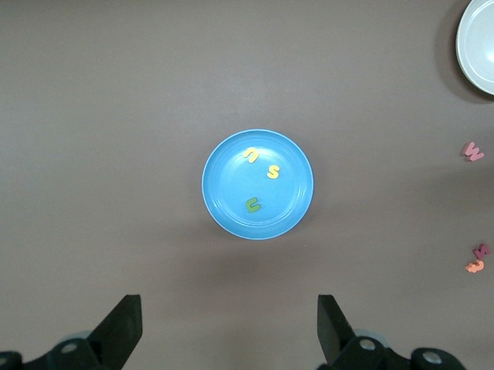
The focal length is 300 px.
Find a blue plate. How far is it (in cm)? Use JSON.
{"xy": [258, 179], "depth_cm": 54.7}
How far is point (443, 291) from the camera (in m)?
0.580
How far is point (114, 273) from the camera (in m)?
0.573
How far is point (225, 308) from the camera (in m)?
0.582
